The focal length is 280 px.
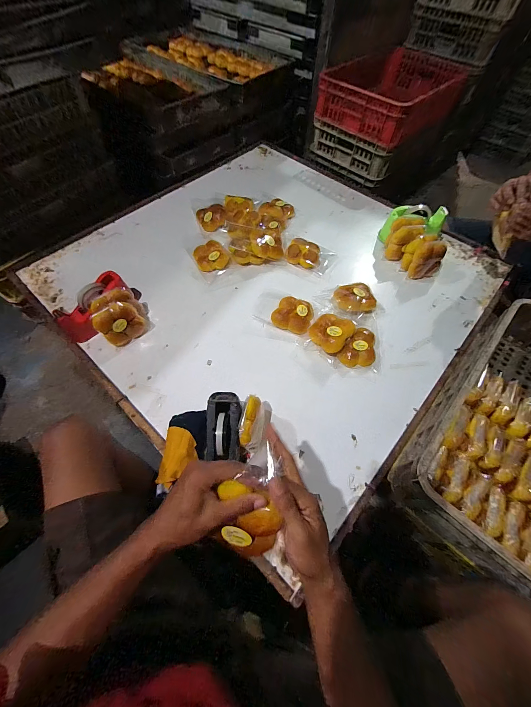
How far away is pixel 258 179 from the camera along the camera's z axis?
3.743 ft

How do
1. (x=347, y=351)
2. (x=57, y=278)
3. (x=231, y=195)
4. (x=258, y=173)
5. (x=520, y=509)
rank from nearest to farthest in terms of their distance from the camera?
(x=520, y=509), (x=347, y=351), (x=57, y=278), (x=231, y=195), (x=258, y=173)

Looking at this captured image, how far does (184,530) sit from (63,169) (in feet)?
3.804

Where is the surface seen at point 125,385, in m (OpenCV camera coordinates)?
(-0.364, 0.082, 0.711)

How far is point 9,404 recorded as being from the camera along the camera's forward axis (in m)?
0.915

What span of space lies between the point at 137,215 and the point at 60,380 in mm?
665

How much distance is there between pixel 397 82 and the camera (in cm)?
140.6

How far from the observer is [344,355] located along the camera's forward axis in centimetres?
73.5

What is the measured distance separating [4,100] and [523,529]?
151.8cm

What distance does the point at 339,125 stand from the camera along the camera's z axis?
119.6 cm

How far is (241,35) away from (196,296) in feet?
4.703

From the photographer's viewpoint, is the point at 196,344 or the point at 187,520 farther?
the point at 196,344

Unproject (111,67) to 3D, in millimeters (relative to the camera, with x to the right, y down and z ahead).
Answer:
(-632, -1167, 1127)

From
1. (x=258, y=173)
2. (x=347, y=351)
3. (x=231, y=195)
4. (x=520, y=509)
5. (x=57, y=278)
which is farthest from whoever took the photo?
(x=258, y=173)

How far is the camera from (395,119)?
1057mm

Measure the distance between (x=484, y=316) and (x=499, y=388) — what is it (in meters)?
0.312

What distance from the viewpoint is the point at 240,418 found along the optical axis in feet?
1.897

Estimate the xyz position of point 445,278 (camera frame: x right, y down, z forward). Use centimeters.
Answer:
(58.9, -24.5, 91.6)

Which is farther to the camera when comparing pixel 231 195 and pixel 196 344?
pixel 231 195

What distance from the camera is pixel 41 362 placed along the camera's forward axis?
99.3cm

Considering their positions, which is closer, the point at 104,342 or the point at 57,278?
the point at 104,342

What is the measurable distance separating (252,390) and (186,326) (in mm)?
278

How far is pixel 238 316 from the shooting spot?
2.670 ft
